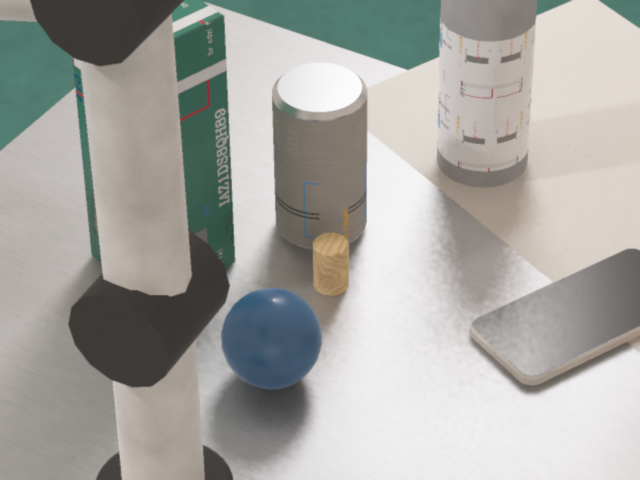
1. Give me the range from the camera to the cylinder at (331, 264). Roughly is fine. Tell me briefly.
I'd estimate 156 centimetres.
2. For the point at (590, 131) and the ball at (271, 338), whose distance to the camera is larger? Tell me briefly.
The point at (590, 131) is farther.
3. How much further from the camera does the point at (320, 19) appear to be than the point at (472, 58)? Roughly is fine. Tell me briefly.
I'd say 184 centimetres.
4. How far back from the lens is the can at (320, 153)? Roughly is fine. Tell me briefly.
Close to 156 centimetres.
